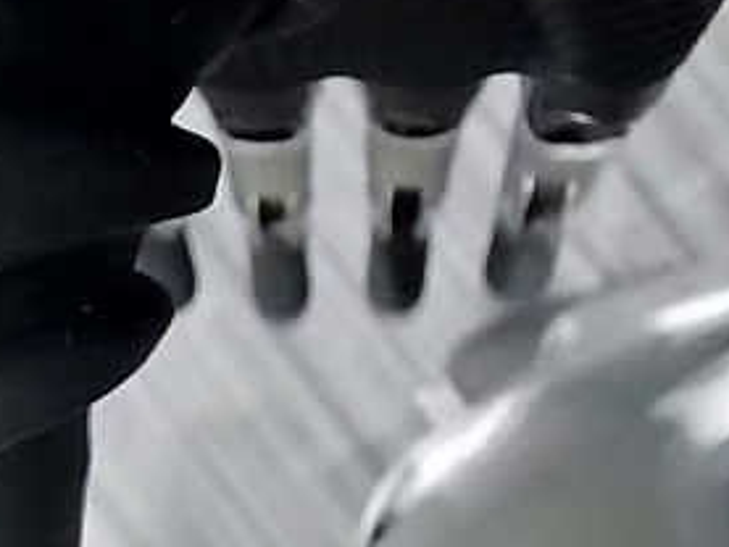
Input: How far is the spot at pixel (714,159) from me, looking through this camera?
A) 123 millimeters
B) 1265 millimeters
C) 582 millimeters
D) 268 millimeters
Output: C) 582 millimeters
Input: Where along the depth axis is the spot at pixel (256,343), counting from the camera?
A) 610 millimeters
B) 1895 millimeters
C) 1075 millimeters
Output: A) 610 millimeters
Input: Measure the straight-line distance from the spot at pixel (256,343) to the spot at pixel (435,56).
A) 743 millimeters
B) 515 millimeters
C) 357 millimeters
D) 1071 millimeters
Output: B) 515 millimeters
Input: Kindly provide the distance between the spot at pixel (269,138) and the spot at pixel (25,511).
A) 8 millimeters
B) 17 millimeters
C) 36 millimeters
D) 77 millimeters
Output: D) 77 millimeters
Input: Length of the straight line joining the spot at pixel (409,429) and the spot at pixel (714,159)?
A) 145 millimeters
B) 283 millimeters
Output: B) 283 millimeters
Input: Measured from the camera, is the spot at pixel (269,138) farther than the spot at pixel (382,251)?
A) Yes
B) No
Output: B) No
Input: How far from the camera would you say the spot at pixel (409,429) is?
A) 600 millimeters
B) 1146 millimeters
Output: A) 600 millimeters
